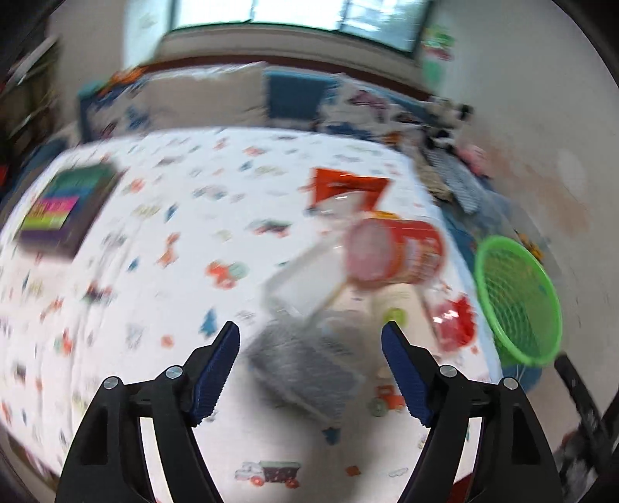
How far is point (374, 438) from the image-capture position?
0.180 meters

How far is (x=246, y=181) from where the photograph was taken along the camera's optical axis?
364mm

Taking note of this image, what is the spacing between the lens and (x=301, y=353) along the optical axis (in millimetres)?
161

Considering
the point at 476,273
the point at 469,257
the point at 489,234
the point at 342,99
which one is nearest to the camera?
the point at 476,273

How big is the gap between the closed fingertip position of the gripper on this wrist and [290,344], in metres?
0.043

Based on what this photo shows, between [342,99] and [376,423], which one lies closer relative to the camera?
[376,423]

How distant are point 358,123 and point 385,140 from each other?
16.1cm

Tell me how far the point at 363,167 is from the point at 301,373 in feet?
1.407

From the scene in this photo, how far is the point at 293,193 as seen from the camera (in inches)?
14.30

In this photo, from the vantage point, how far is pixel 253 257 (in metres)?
0.279

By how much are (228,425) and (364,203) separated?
309mm

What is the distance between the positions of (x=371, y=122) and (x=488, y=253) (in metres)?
0.929

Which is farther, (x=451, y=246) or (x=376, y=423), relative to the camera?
(x=451, y=246)

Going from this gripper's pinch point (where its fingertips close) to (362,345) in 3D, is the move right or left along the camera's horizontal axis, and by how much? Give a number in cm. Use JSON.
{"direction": "right", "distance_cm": 4.6}

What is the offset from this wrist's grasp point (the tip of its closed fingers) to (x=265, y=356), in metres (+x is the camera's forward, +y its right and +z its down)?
(0.025, -0.030, 0.030)

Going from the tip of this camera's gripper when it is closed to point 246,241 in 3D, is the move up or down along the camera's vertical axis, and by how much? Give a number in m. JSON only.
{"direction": "up", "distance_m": 0.062}

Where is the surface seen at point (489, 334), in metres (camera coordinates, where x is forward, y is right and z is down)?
(0.267, 0.269, 0.106)

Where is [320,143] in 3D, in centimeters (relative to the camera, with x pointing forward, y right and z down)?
(49.3, 2.6, -27.2)

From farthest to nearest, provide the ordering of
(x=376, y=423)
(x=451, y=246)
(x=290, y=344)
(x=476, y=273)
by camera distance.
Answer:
(x=451, y=246)
(x=476, y=273)
(x=376, y=423)
(x=290, y=344)

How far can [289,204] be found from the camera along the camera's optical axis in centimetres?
34.7

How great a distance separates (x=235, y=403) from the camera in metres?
0.182

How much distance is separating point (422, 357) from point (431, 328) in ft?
0.441

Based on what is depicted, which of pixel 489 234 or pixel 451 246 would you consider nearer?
pixel 451 246

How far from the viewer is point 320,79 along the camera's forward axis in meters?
0.934

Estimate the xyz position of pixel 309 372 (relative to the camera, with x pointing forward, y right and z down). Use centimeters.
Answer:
(15.3, 0.1, 7.6)

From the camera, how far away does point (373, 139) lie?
40.69 inches

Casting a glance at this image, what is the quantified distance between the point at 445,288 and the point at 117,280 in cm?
44.5
